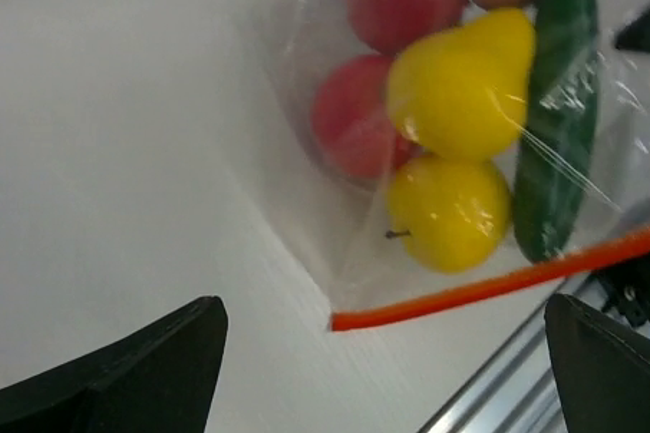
Quick question: if the gripper goes left, does it move toward the bag at (482, 155)?
(A) Yes
(B) No
Answer:
B
As the camera sees it, how much left or right, up or down, and forward or back does the dark green cucumber at (556, 144) need to travel to get to the bag at (482, 155)?
(A) right: 4 centimetres, down: 1 centimetre and forward: 1 centimetre
(B) left: 4 centimetres, down: 1 centimetre and forward: 1 centimetre
Answer:
B
